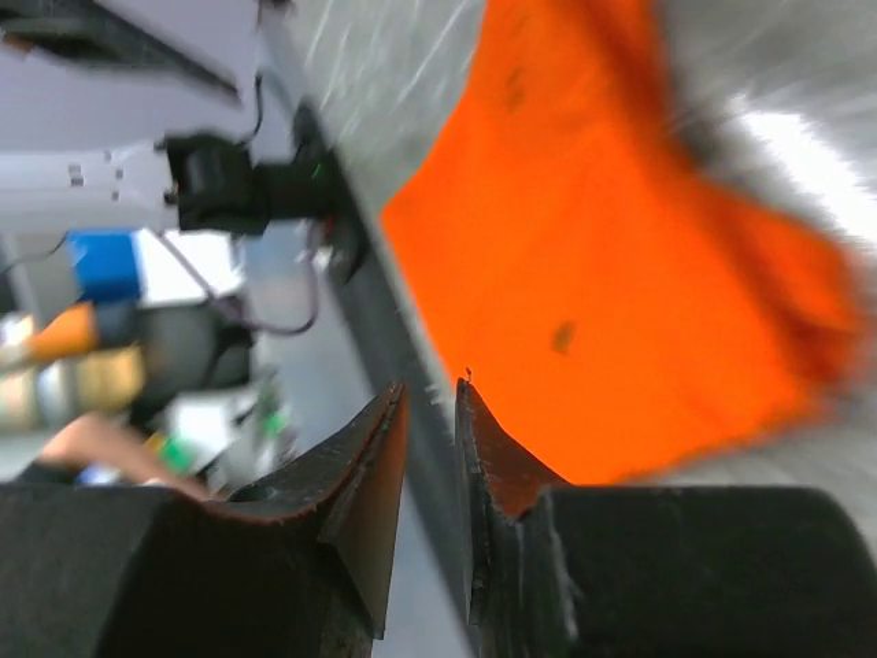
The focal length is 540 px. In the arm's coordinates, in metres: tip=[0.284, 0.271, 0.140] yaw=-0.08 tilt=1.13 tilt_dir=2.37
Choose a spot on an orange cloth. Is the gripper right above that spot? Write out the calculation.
Orange cloth: pixel (640, 318)
Where the gripper would land: (676, 338)
Gap right in the image ≈ -0.015 m
Gap up in the image ≈ 0.005 m
Image right, in the arm's axes = (cos(yaw), sin(yaw)) = (cos(-0.08), sin(-0.08)) = (0.997, -0.080)
Image up, in the arm's axes = (-sin(yaw), cos(yaw)) = (0.080, 0.997)
Move = gap right × image right + gap up × image up = -0.015 × (0.997, -0.080) + 0.005 × (0.080, 0.997) = (-0.015, 0.006) m
Goal = tip + move = (0.284, 0.271) + (-0.015, 0.006) = (0.269, 0.277) m
Length of the move = √((-0.015)² + 0.006²) = 0.016 m
Lined up (within 0.02 m)? 0.016 < 0.02, so yes
